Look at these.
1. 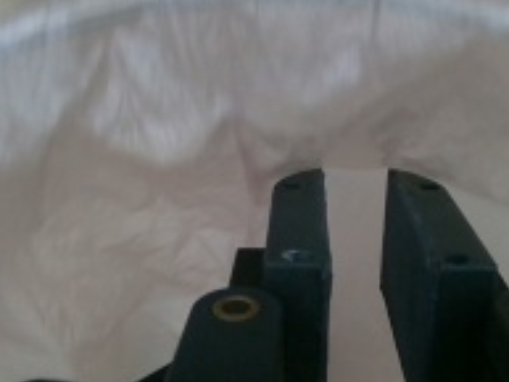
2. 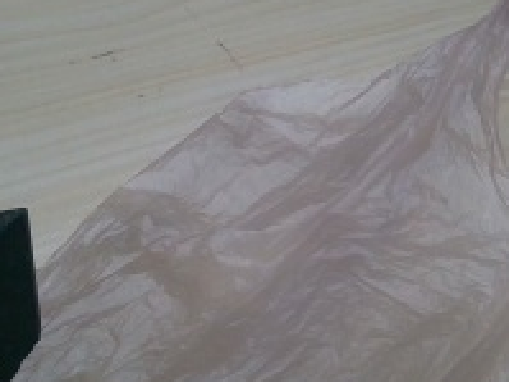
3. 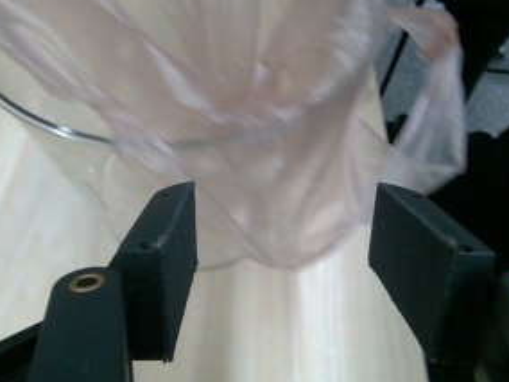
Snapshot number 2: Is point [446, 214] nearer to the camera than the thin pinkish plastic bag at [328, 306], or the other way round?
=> thin pinkish plastic bag at [328, 306]
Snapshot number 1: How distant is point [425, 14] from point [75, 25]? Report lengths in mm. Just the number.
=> 136
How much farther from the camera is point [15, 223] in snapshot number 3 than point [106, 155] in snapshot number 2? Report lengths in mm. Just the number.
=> 85
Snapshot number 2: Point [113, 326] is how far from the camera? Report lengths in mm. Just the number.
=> 144
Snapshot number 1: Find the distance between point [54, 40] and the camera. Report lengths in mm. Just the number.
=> 227
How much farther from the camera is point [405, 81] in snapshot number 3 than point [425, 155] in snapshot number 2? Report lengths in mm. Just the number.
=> 1071
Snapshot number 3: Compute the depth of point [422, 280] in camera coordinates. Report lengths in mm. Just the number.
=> 82
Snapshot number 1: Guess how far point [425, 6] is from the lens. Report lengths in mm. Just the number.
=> 215
